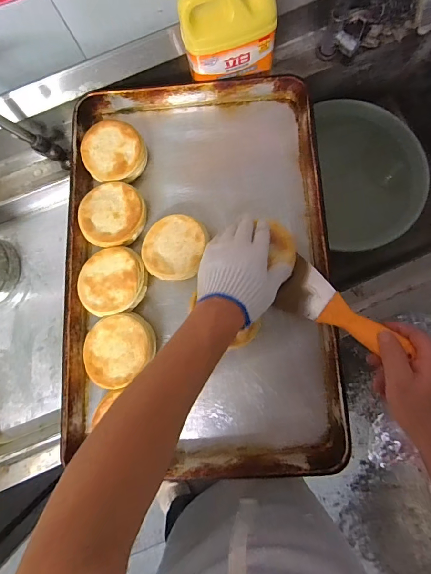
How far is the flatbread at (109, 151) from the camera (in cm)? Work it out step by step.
Edges: (79, 150), (147, 150)
Actual size: about 11.6 cm
Apparent size = 147 - 79 = 68 px
Focal length: about 340 px
Distance from the camera = focal length * actual size / apparent size = 340 * 11.6 / 68 = 58.0 cm
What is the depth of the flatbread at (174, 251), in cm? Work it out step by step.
Edges: (141, 245), (206, 245)
Actual size: about 10.4 cm
Apparent size = 206 - 141 = 65 px
Distance from the camera = focal length * actual size / apparent size = 340 * 10.4 / 65 = 54.4 cm
